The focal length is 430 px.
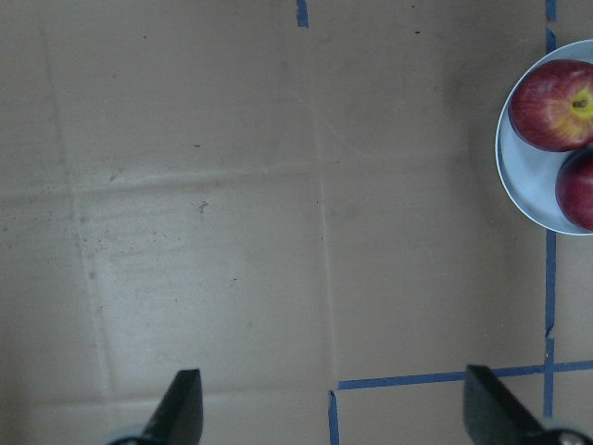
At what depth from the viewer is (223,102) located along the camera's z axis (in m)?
0.423

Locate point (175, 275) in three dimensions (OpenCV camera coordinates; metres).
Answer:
(-0.129, 0.056, 0.452)

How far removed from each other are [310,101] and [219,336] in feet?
0.866

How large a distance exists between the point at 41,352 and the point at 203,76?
344 millimetres

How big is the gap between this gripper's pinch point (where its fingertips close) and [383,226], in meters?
0.298

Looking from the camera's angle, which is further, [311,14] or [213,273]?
[213,273]

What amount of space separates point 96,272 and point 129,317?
2.32 inches

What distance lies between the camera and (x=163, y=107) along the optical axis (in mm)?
424

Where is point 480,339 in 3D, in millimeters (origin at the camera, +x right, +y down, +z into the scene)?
(196, 126, 464)

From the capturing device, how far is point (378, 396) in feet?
1.559

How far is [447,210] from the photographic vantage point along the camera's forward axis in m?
0.441

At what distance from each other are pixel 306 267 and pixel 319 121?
14.9 cm

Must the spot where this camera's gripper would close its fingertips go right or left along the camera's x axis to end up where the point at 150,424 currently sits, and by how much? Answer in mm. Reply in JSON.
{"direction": "left", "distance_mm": 51}

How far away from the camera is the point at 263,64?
41.7 cm

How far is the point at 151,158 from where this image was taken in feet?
1.418

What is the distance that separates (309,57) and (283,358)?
313mm

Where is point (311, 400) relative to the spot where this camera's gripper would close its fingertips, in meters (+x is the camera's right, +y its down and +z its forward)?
(0.003, 0.138, 0.316)

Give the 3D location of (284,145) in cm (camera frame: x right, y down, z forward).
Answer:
(-1.4, -7.7, 43.0)

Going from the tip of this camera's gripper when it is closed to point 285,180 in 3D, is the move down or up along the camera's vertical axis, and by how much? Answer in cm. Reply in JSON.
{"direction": "up", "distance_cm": 10.0}

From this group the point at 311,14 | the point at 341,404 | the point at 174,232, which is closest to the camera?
the point at 311,14

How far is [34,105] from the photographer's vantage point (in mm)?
424

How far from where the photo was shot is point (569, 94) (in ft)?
1.156

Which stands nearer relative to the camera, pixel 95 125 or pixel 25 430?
pixel 95 125

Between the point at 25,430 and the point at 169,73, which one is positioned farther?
the point at 25,430

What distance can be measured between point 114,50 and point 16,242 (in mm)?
222

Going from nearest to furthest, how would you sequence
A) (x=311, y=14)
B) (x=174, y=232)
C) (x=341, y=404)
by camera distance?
(x=311, y=14), (x=174, y=232), (x=341, y=404)

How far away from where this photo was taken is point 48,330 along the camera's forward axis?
0.463m
